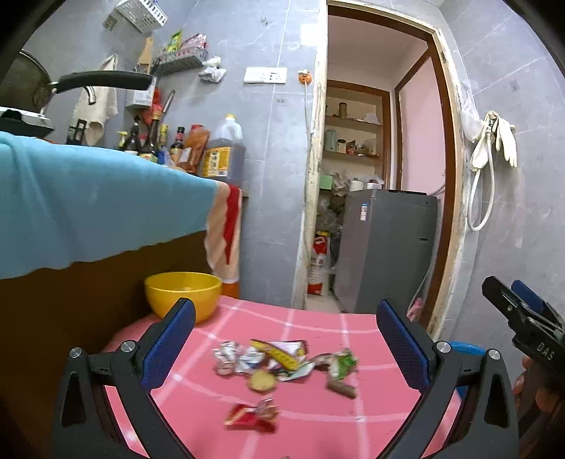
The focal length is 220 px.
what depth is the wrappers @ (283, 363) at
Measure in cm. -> 23.9 centimetres, roughly.
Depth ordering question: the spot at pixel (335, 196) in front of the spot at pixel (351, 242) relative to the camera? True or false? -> False
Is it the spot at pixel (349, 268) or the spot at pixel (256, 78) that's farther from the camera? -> The spot at pixel (349, 268) sits farther back.
